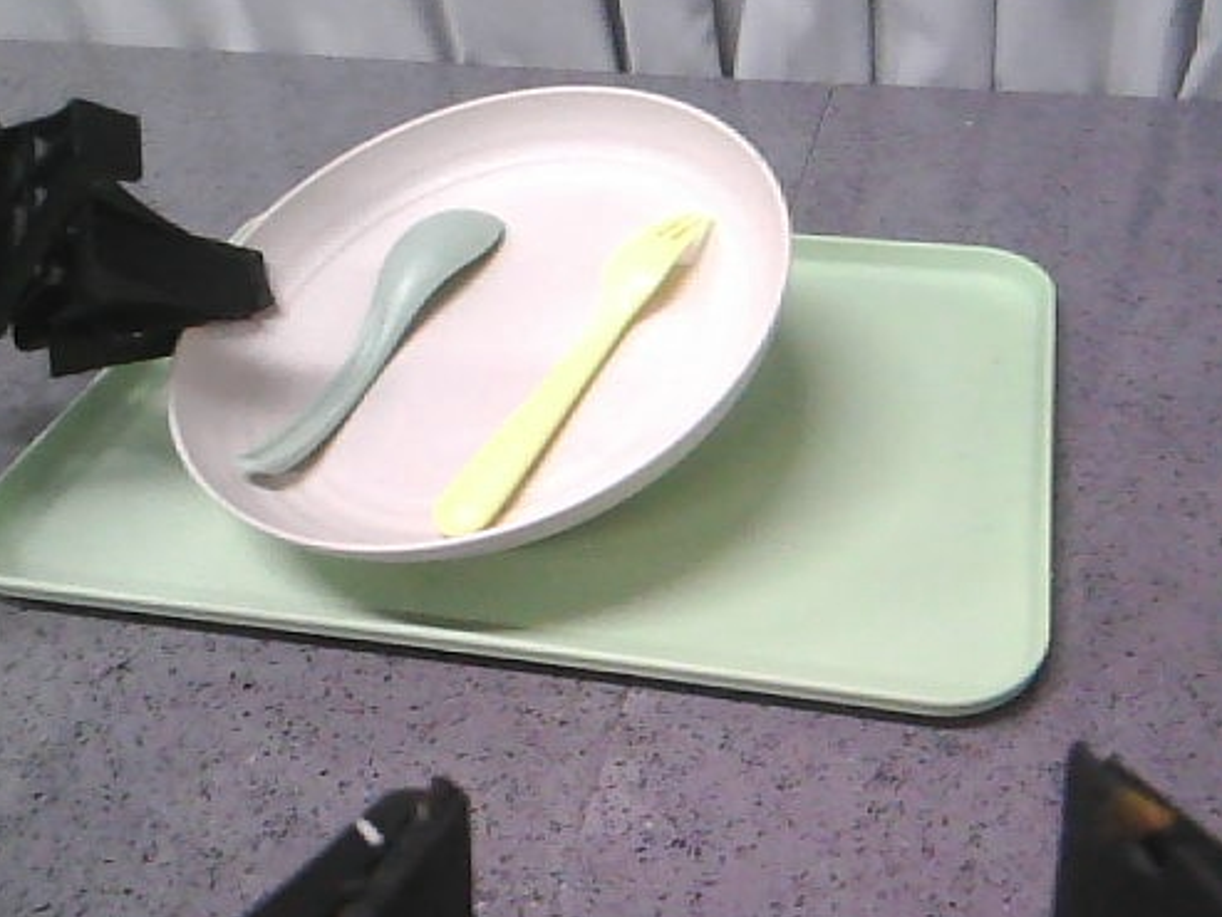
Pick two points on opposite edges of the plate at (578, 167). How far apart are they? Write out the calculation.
Real size ≈ 22.3 cm
Edge pixels: (191, 473), (777, 180)
Size in pixels = √((777 - 191)² + (473 - 180)²) = 655 px
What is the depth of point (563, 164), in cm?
50.1
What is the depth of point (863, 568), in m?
0.416
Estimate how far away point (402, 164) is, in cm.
50.0
